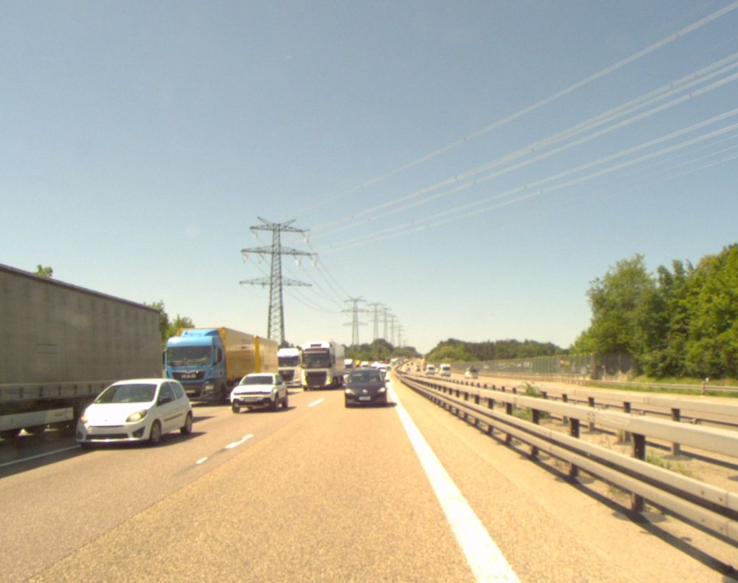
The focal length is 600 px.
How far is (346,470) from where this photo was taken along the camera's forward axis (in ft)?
32.0

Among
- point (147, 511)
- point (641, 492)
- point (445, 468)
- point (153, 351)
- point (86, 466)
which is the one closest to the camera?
point (641, 492)

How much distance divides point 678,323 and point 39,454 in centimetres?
5570

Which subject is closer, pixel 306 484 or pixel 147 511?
pixel 147 511

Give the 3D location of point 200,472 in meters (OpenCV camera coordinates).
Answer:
(-2.87, 3.10, 9.95)

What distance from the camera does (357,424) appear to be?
17.8 metres

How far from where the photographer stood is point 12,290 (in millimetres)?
13117

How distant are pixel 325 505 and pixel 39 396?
30.7ft

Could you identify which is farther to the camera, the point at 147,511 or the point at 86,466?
the point at 86,466

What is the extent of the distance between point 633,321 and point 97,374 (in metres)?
60.0

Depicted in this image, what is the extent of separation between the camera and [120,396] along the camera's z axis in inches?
574

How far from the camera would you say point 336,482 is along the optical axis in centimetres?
882

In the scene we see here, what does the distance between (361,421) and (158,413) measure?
6.99 m

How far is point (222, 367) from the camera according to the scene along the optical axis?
2972 cm

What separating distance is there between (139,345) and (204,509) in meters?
13.6

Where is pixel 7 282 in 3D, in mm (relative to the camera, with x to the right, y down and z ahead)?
(-7582, -106, 12895)

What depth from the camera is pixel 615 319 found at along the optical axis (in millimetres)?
66783

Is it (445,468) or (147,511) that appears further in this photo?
(445,468)

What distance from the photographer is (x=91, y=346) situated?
16370mm

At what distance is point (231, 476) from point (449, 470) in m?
3.51

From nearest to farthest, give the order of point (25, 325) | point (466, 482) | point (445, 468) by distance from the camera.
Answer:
point (466, 482)
point (445, 468)
point (25, 325)

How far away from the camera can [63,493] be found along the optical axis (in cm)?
842

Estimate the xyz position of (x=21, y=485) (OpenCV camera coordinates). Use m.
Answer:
(-5.52, 3.10, 9.29)
